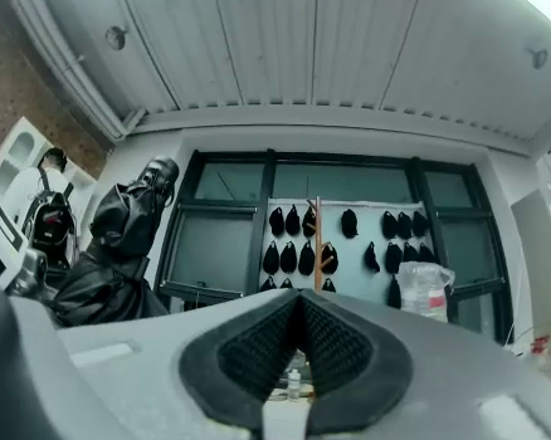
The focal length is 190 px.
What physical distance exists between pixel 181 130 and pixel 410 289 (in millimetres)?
2509

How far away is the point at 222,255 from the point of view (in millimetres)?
1700

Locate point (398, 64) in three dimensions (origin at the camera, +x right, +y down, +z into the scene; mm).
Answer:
(998, -1282, 1080)

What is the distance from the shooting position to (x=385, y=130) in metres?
1.59

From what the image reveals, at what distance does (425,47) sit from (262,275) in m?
2.33

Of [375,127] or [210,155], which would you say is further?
[210,155]

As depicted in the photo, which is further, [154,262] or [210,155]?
[210,155]

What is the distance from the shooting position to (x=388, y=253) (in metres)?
1.51

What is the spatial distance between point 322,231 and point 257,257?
61.1 centimetres

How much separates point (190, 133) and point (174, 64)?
0.72m

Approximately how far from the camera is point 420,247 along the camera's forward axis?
4.846 feet

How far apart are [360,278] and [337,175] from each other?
108.9cm

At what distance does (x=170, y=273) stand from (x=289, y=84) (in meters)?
2.06

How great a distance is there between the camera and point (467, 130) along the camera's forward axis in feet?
4.62

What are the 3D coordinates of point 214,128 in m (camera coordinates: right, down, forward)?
(-0.659, -0.938, 1.844)

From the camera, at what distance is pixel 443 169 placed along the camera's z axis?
5.730ft

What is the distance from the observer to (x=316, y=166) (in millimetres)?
2019

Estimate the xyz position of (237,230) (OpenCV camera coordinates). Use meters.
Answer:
(-0.351, 0.100, 1.760)

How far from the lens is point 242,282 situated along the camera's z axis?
5.235ft

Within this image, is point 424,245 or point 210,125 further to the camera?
point 210,125

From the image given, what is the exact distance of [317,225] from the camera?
103.9 cm
